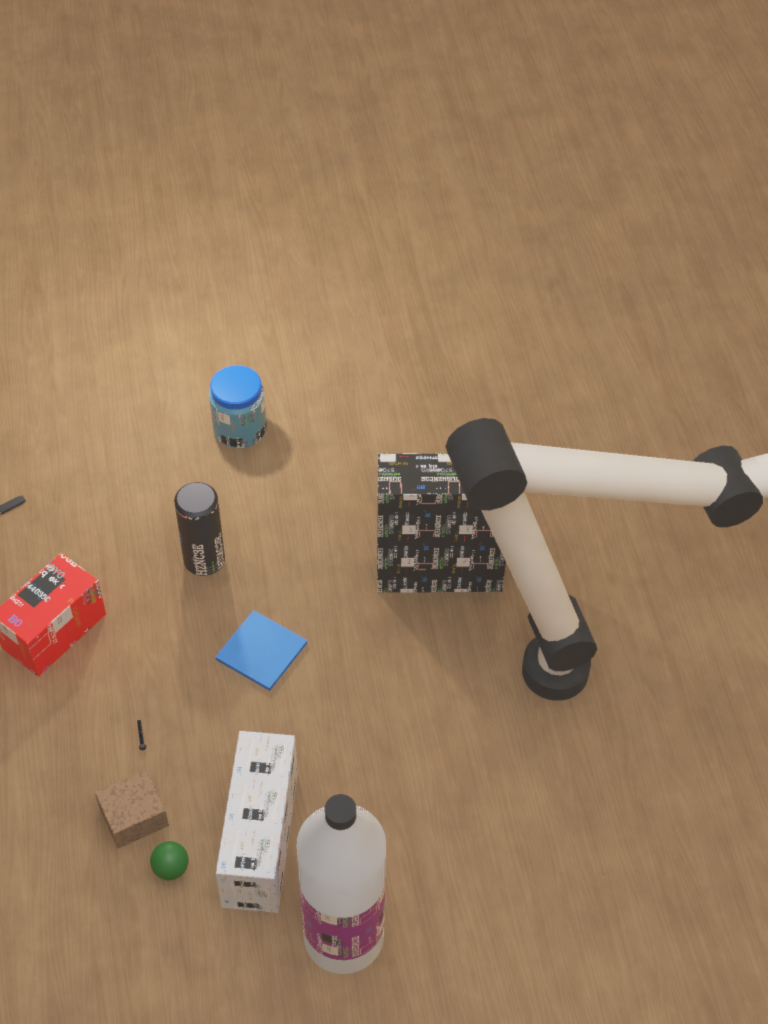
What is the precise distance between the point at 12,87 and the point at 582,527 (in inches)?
47.98

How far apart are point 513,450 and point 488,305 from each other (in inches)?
31.42

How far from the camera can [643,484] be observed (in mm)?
1698

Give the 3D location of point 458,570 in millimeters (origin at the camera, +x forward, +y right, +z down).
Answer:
(2018, 92, 72)

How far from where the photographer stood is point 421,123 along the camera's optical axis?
8.482ft

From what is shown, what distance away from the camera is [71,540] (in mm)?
2100

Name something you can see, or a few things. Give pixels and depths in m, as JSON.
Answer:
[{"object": "bottle", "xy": [342, 885], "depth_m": 1.576}]

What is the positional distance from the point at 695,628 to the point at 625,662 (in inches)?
4.10

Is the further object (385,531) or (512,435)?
(512,435)

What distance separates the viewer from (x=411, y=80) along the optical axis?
264.7 centimetres

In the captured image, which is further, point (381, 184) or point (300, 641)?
point (381, 184)

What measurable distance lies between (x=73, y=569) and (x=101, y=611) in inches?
2.81

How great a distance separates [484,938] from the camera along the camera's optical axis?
1.789m

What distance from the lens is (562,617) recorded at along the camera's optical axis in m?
1.841

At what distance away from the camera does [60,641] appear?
6.483 feet

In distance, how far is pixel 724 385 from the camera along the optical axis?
2.267 meters

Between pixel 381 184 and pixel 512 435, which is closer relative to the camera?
pixel 512 435

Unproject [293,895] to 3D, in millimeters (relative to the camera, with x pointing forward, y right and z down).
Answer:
(1816, -101, 427)
